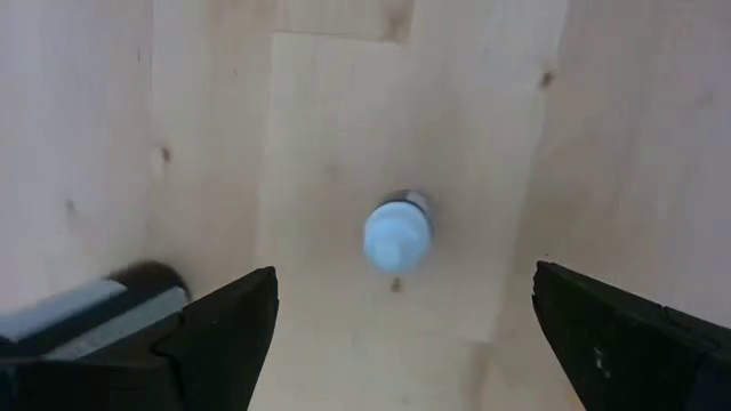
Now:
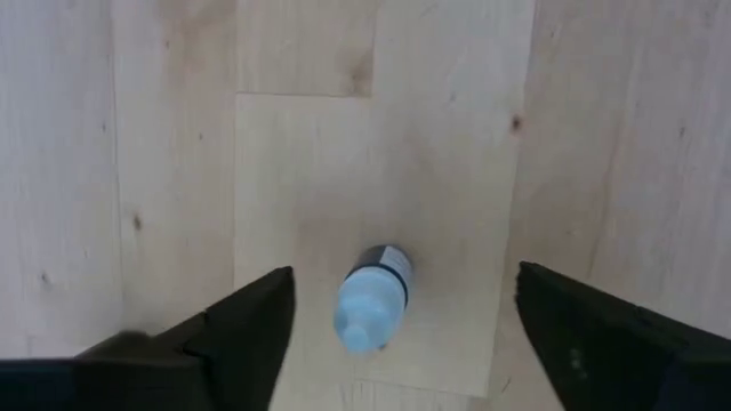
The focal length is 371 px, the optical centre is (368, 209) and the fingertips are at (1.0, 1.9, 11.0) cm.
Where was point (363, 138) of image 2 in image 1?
[396, 84]
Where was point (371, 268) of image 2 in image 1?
[398, 203]
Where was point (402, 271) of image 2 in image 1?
[424, 212]
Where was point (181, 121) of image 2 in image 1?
[217, 57]
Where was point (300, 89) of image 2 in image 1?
[338, 31]
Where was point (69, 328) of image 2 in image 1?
[90, 252]
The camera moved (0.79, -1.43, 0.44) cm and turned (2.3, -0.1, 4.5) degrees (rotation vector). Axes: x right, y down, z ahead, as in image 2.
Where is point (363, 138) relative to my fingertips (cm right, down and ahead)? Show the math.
Same point in image 1: (396, 84)
Lens distortion: small
With the camera's turn undone = (396, 84) rotated by (-2.3, 0.1, -4.5) degrees = (387, 99)
Shift in y = 99 - 138 = -39 px
Pixels from centre = 99 - 209 = -110 px
Depth = (focal length · move down - pixels from centre · move ahead) / shift = (371 · (-1.43) - (-110) · 0.44) / (-39) = (-530.53 - (-48.4)) / (-39) = -482.13 / (-39) = 12.4 cm
Right of the camera = (x - centre x) · depth / focal length = (363 - 368) · 12.4 / 371 = -0.2 cm
Down from the camera = (y - centre y) · depth / focal length = (138 - 209) · 12.4 / 371 = -2.4 cm
Offset = (right, down, depth) - fingertips = (-0.2, -2.4, 12.4) - (1.0, 1.9, 11.0) = (-1.2, -4.3, 1.4) cm
Between the fingers? no
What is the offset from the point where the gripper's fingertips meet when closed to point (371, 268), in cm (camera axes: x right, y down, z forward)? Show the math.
Same point in image 1: (398, 203)
Lens distortion: small
With the camera's turn undone = (398, 203) rotated by (-2.3, 0.1, -4.5) degrees = (399, 216)
Shift in y = 216 - 268 = -52 px
Pixels from centre = 216 - 209 = 7 px
Depth = (focal length · move down - pixels from centre · move ahead) / shift = (371 · (-1.43) - 7 · 0.44) / (-52) = (-530.53 - 3.08) / (-52) = -533.61 / (-52) = 10.3 cm
Right of the camera = (x - centre x) · depth / focal length = (371 - 368) · 10.3 / 371 = 0.1 cm
Down from the camera = (y - centre y) · depth / focal length = (268 - 209) · 10.3 / 371 = 1.6 cm
Offset = (right, down, depth) - fingertips = (0.1, 1.6, 10.3) - (1.0, 1.9, 11.0) = (-0.9, -0.3, -0.7) cm
Between the fingers? yes
